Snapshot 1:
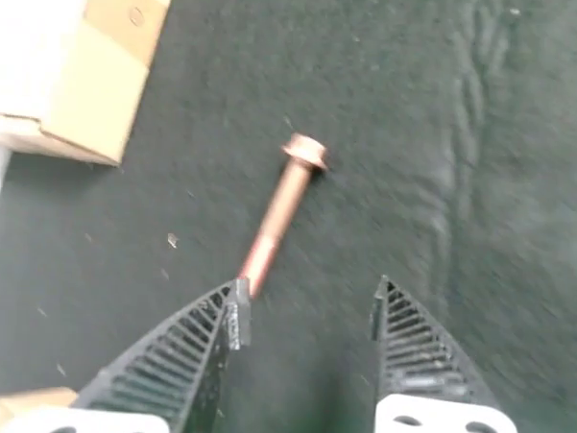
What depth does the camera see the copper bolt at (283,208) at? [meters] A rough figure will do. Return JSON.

{"estimate_m": 0.19}

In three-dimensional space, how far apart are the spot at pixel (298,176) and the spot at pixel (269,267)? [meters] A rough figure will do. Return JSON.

{"estimate_m": 0.04}

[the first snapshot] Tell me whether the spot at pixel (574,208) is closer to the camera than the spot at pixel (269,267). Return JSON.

{"estimate": true}

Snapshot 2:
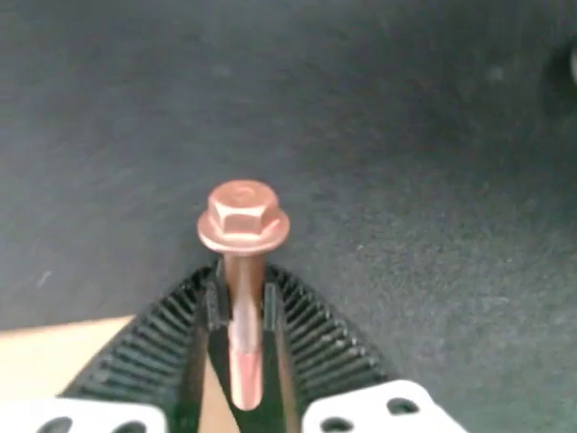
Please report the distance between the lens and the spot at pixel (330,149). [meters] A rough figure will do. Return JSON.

{"estimate_m": 0.15}

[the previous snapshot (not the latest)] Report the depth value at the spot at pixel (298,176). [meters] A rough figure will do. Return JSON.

{"estimate_m": 0.19}

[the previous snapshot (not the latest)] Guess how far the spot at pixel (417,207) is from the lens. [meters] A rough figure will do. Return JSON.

{"estimate_m": 0.17}

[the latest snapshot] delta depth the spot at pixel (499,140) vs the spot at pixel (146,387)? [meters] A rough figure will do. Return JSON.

{"estimate_m": 0.06}

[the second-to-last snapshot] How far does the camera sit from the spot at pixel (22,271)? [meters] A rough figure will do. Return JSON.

{"estimate_m": 0.27}

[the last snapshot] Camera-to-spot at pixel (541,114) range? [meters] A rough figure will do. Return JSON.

{"estimate_m": 0.14}

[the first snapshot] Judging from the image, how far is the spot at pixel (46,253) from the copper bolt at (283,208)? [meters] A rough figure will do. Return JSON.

{"estimate_m": 0.17}

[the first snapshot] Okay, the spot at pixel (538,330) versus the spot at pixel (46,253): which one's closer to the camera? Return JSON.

{"estimate": "spot at pixel (538,330)"}

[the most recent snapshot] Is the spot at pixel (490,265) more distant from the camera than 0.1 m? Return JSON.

{"estimate": true}

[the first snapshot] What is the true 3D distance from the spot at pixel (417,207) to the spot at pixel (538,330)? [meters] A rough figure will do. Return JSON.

{"estimate_m": 0.06}

